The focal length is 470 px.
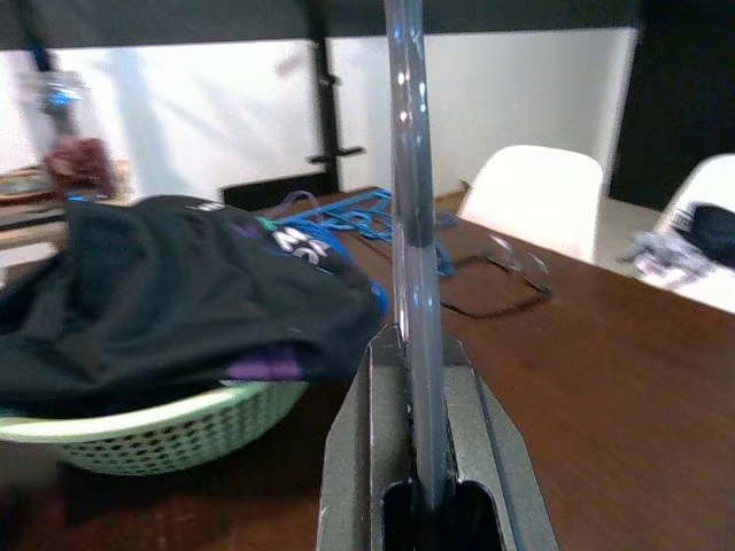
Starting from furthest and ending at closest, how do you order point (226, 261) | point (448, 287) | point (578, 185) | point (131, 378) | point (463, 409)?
point (578, 185) > point (448, 287) > point (226, 261) > point (131, 378) > point (463, 409)

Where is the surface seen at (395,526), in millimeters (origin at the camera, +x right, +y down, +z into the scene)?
(4, 36, 66)

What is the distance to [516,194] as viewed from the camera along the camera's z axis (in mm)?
880

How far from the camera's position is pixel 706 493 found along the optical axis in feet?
0.923

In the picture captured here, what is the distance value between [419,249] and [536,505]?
0.039m

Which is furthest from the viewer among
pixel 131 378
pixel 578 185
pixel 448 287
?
pixel 578 185

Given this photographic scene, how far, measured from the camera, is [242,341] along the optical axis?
0.857ft

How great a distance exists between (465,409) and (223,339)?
0.211 metres

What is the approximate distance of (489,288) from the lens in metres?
0.558

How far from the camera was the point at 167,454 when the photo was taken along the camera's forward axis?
0.927 ft

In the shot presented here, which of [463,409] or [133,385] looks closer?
[463,409]

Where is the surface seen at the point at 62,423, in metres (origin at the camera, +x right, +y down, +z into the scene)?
(-0.154, 0.077, 0.237)

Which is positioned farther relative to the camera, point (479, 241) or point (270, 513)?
point (479, 241)

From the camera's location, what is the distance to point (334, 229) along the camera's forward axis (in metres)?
0.795

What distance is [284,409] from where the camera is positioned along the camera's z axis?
1.107 ft

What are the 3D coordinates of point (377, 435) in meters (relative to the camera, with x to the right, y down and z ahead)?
(0.002, 0.025, 0.072)

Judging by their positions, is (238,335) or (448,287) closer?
(238,335)

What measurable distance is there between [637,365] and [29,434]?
16.94 inches

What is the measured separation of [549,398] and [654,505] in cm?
10.3

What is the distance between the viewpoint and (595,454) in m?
0.313

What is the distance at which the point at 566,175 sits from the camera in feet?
2.720

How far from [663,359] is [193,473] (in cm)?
38.5

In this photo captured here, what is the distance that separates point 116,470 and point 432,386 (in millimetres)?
294
